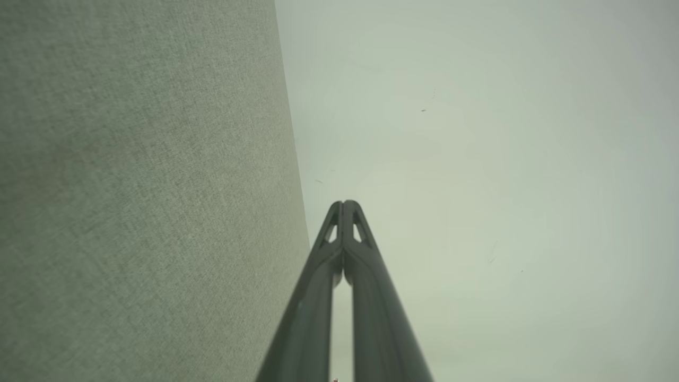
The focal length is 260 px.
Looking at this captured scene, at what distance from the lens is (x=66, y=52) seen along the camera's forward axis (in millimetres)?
109

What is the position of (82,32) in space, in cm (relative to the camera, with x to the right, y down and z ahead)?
(-12.5, -8.2, 11.5)

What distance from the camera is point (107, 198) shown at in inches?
5.15

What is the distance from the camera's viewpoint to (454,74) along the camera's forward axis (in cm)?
42.8

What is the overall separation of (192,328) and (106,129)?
0.149 meters

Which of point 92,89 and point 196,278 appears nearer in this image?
point 92,89

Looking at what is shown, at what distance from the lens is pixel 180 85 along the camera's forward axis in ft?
0.589

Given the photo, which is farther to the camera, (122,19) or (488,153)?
(488,153)

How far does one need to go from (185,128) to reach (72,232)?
100mm

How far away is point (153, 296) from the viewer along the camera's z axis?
159 mm

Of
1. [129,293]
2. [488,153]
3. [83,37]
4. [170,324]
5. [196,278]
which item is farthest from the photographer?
[488,153]

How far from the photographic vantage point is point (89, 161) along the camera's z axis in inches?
4.78

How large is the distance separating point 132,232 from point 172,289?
53 mm

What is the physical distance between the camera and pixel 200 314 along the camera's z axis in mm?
200

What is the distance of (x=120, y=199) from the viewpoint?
138 mm

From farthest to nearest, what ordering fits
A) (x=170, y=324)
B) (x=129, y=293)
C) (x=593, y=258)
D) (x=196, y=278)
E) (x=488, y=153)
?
(x=593, y=258) > (x=488, y=153) > (x=196, y=278) > (x=170, y=324) > (x=129, y=293)

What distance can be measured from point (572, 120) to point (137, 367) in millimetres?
683

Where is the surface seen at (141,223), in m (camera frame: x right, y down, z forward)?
(-0.119, 0.013, 0.151)

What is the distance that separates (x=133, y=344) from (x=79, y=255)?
66mm

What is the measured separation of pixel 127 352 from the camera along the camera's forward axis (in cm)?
14.2

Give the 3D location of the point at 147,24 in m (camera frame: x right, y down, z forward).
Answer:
(-0.119, -0.110, 0.152)

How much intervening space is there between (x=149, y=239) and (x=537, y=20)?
0.591 metres

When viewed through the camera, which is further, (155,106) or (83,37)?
(155,106)
